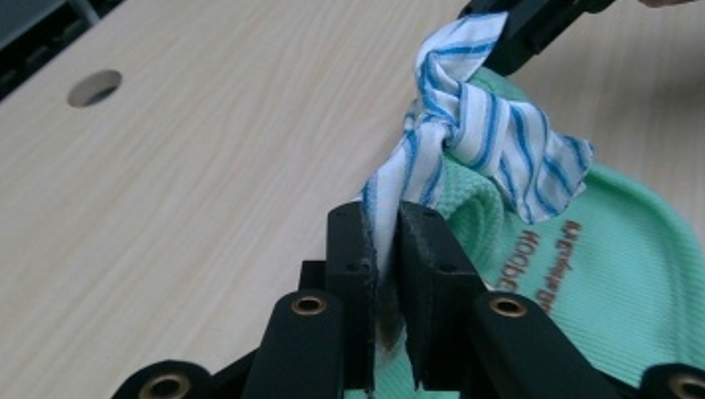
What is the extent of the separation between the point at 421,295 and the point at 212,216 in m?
0.207

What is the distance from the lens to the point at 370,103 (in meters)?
0.300

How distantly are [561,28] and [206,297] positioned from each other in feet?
0.685

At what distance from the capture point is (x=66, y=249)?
0.263 meters

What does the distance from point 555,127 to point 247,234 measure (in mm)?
195

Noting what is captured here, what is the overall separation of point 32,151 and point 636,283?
0.410 m

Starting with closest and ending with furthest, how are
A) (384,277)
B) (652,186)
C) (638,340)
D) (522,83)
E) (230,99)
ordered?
(384,277), (638,340), (652,186), (522,83), (230,99)

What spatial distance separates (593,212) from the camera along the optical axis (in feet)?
0.733

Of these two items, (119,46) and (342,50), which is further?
(119,46)

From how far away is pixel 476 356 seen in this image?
0.069 m

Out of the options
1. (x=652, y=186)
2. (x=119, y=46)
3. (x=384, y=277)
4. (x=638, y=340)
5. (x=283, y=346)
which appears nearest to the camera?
(x=283, y=346)

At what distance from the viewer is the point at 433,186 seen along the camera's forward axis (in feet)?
0.385

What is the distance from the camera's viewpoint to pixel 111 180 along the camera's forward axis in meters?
0.294

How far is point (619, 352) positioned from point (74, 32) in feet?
7.323

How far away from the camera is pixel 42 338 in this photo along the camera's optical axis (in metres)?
0.227

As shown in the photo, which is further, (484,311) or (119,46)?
(119,46)

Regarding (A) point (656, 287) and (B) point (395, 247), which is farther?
(A) point (656, 287)

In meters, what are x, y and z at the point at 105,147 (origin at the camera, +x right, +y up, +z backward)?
(-0.185, 0.039, -0.317)

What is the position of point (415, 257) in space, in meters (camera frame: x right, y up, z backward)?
(0.012, -0.012, -0.085)

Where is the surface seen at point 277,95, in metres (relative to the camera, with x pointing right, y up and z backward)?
(-0.056, 0.077, -0.322)

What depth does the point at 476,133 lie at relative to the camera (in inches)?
4.96

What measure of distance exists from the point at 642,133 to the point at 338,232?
235 mm

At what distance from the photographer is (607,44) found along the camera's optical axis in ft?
0.980
